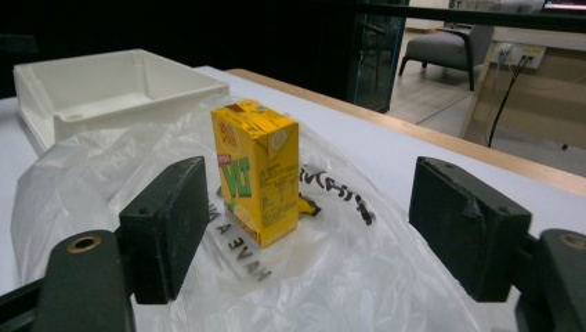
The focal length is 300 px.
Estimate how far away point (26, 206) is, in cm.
20.5
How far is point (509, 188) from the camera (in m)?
0.324
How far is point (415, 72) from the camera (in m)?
3.418
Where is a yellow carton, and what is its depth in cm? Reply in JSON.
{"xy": [254, 133], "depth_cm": 20.7}
